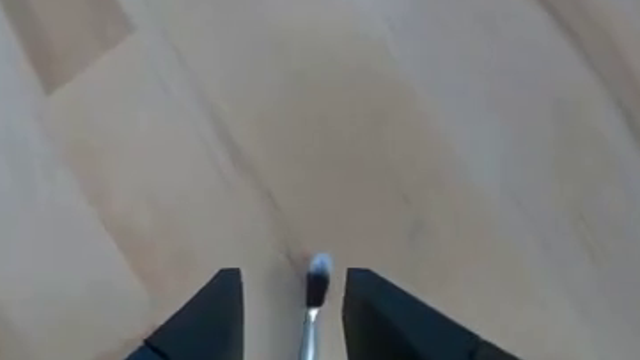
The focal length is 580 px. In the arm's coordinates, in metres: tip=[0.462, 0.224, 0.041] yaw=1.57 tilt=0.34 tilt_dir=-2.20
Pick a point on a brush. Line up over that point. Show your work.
Brush: pixel (320, 268)
Spot straight below the gripper: (331, 237)
Offset right in the image: about -0.002 m
Offset up in the image: about -0.008 m
Image right, in the arm's axes = (cos(yaw), sin(yaw)) = (cos(1.57), sin(1.57)) = (0.001, 1.000)
Image up, in the arm's axes = (-sin(yaw), cos(yaw)) = (-1.000, 0.001)
Move = offset right * image right + offset up * image up = -0.002 * (0.001, 1.000) + (-0.008) * (-1.000, 0.001) = (0.008, -0.002) m
Target = tip + move = (0.462, 0.224) + (0.008, -0.002) = (0.470, 0.222) m
Distance to move = sqrt(0.008^2 + (-0.002)^2) = 0.008 m
Lined up before moving (within 0.02 m)? 0.008 < 0.02, so yes
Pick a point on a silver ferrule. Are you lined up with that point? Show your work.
Silver ferrule: pixel (309, 350)
Spot straight below the gripper: (331, 237)
Offset right in the image: about -0.005 m
Offset up in the image: about -0.031 m
Image right, in the arm's axes = (cos(yaw), sin(yaw)) = (cos(1.57), sin(1.57)) = (0.001, 1.000)
Image up, in the arm's axes = (-sin(yaw), cos(yaw)) = (-1.000, 0.001)
Move = offset right * image right + offset up * image up = -0.005 * (0.001, 1.000) + (-0.031) * (-1.000, 0.001) = (0.031, -0.005) m
Target = tip + move = (0.462, 0.224) + (0.031, -0.005) = (0.493, 0.219) m
Distance to move = sqrt(0.031^2 + (-0.005)^2) = 0.031 m
Lined up (within 0.02 m)? 0.031 >= 0.02, so no
